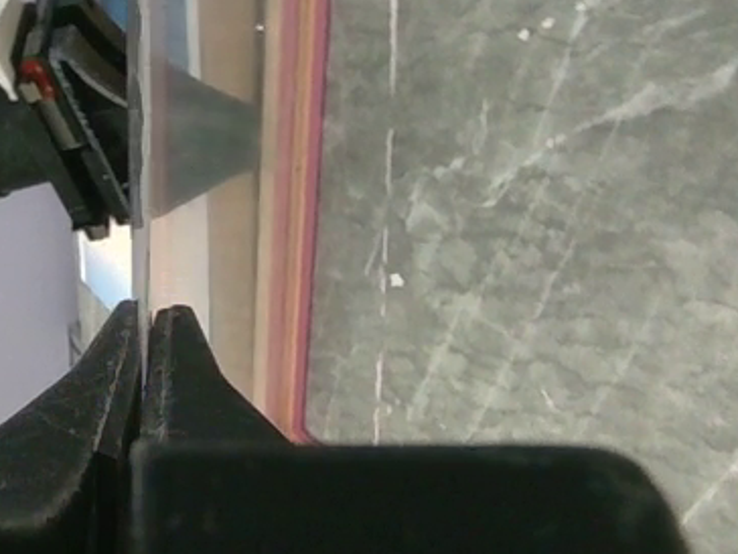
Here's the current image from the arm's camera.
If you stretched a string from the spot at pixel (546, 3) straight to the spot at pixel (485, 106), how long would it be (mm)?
approximately 43 mm
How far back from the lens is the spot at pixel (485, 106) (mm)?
approximately 311 mm
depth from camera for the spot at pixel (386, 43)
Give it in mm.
approximately 351 mm
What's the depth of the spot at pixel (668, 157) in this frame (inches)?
approximately 10.2 in
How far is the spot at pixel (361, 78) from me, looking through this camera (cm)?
approximately 37.0 cm
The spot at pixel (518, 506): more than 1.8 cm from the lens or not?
yes
